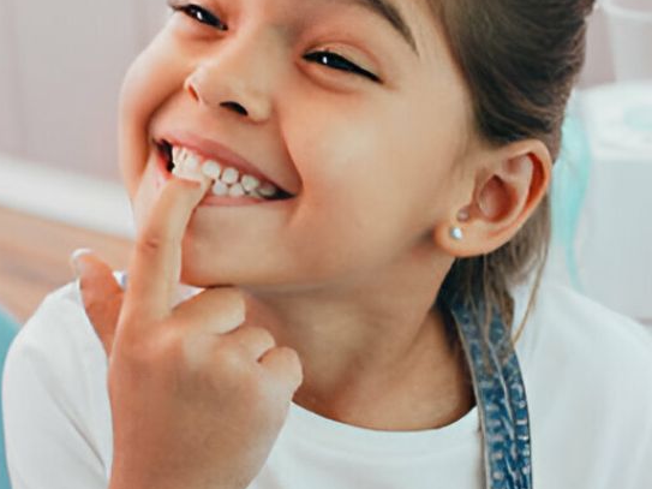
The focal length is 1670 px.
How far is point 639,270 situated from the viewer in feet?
4.93

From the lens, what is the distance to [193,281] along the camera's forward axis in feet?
2.84

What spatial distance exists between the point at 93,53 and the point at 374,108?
2310mm

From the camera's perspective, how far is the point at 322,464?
983 mm

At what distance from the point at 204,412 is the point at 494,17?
0.87 ft

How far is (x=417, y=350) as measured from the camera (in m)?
1.04

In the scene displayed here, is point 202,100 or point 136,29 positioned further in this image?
point 136,29

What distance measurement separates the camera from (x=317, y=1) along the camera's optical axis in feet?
2.81

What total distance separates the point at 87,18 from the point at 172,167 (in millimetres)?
2265

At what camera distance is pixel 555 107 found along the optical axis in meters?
0.96

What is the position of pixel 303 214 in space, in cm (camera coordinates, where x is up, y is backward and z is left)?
(2, -85, 1)

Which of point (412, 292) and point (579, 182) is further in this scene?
point (579, 182)

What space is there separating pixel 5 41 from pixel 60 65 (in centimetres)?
15

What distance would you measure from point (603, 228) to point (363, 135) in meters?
0.70

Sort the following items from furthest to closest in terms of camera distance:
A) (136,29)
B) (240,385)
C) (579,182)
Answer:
(136,29), (579,182), (240,385)

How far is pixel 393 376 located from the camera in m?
1.02

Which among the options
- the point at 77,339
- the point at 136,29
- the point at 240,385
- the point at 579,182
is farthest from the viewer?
the point at 136,29

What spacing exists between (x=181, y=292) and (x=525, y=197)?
22cm

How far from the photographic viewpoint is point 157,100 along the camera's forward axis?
2.88 ft

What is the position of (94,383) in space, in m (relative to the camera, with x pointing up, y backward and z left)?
(-0.08, -0.97, 0.13)

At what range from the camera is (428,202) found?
0.92 metres

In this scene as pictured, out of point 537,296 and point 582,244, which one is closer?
point 537,296

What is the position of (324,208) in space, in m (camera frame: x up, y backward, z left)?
(0.02, -0.85, 0.00)
